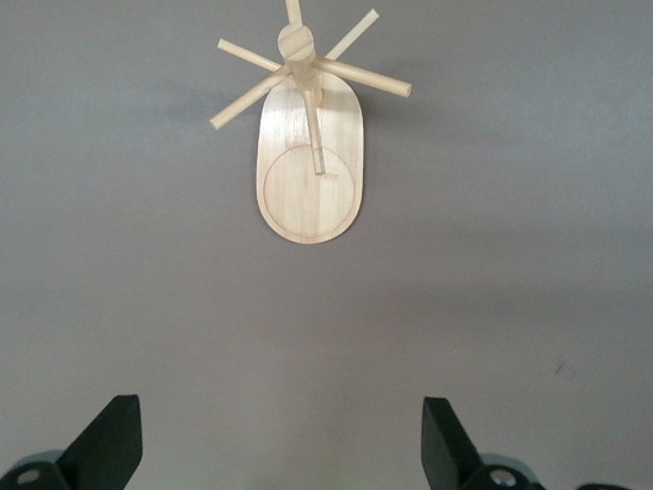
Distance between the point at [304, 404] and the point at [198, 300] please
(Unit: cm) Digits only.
21.1
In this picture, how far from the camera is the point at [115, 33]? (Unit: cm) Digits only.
59.7
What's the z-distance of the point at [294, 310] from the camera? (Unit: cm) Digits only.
65.8
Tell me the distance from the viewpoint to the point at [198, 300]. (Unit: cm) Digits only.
65.7
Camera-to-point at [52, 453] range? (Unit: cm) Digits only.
69.7
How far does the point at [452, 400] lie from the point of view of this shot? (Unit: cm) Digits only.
68.0
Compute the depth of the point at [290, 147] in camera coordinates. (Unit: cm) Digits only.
61.3
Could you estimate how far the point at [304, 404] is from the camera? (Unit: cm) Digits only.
68.2
